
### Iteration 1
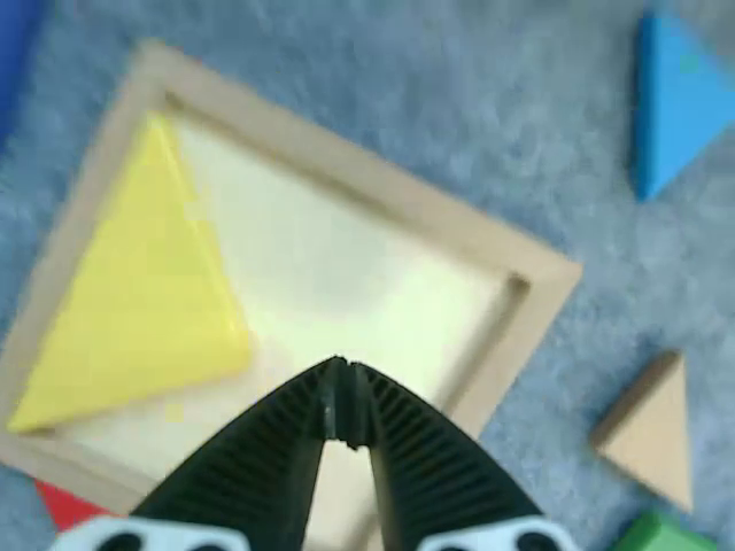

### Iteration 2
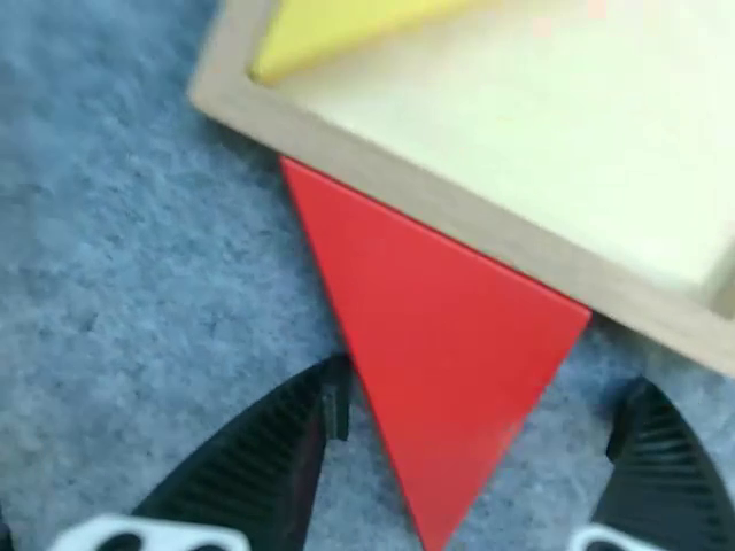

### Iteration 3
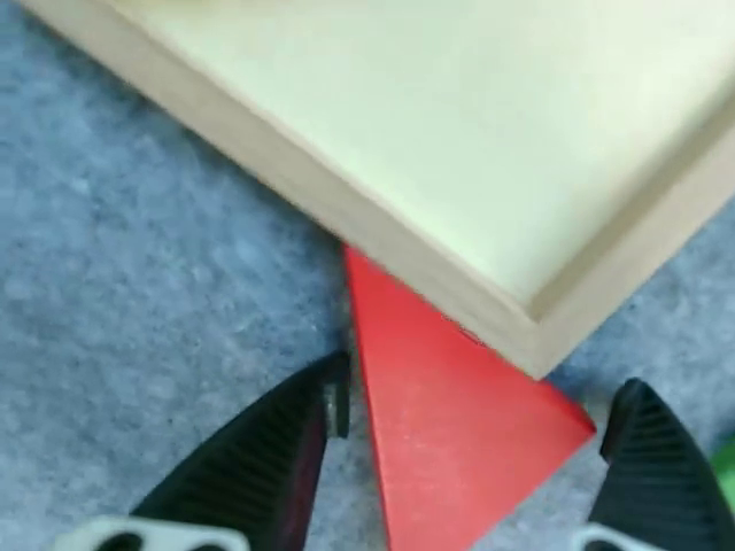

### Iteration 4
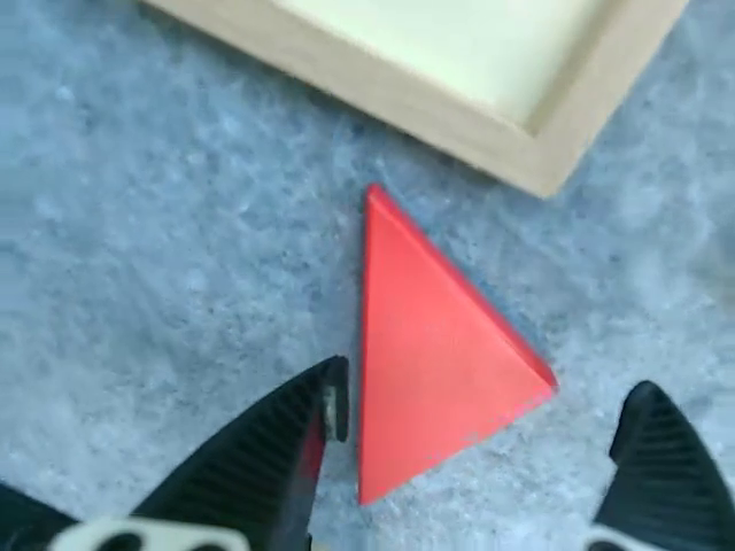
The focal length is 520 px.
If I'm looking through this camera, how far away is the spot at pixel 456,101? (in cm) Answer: 9.2
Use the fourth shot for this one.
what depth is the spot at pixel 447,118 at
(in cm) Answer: 9.4
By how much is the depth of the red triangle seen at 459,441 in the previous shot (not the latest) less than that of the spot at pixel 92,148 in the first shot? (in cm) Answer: 2.1
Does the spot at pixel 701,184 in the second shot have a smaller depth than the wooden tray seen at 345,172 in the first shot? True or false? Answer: True
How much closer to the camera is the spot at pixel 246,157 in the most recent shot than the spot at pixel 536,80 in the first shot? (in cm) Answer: 2.2
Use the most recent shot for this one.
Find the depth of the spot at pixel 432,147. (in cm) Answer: 10.6
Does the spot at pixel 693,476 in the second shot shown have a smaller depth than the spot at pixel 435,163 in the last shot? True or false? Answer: True
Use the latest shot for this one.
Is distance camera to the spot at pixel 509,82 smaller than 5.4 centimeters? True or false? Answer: False
